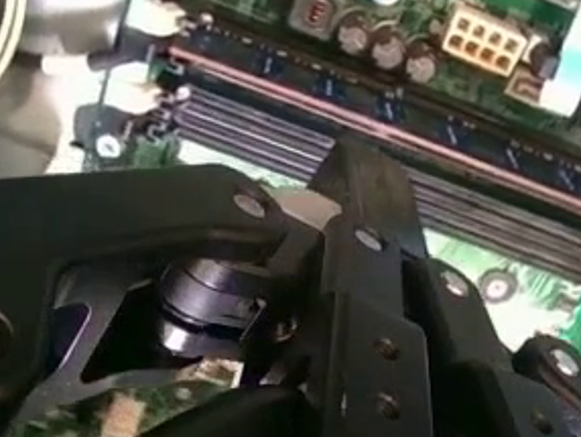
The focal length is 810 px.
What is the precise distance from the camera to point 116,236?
91 mm

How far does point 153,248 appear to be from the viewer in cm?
9.5

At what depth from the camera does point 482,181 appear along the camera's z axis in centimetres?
21.8

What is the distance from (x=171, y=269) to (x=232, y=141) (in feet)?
0.37

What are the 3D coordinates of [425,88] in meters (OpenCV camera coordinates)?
(0.035, -0.033, 0.205)

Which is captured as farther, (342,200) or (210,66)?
(210,66)

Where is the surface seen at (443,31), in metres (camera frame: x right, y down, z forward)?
(0.038, -0.046, 0.194)

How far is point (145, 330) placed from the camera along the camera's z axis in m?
0.11

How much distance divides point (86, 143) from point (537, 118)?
123mm

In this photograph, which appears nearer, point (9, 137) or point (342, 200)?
point (342, 200)

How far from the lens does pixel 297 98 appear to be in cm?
18.2

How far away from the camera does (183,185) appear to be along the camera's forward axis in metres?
0.11

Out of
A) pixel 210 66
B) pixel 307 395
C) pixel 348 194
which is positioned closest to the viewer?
pixel 307 395

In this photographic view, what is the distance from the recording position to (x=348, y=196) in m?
0.14

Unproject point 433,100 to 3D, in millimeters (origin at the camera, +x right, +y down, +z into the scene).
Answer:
(37, -30, 205)

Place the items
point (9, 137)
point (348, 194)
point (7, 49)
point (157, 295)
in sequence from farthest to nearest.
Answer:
point (9, 137)
point (7, 49)
point (348, 194)
point (157, 295)

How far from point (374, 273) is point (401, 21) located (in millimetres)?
108

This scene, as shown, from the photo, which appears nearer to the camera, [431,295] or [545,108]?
[431,295]

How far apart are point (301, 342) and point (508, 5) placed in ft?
0.43

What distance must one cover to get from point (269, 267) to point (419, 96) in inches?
4.20

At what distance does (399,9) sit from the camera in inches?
7.81

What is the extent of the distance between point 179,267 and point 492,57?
11.8cm

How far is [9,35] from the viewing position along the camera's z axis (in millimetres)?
208
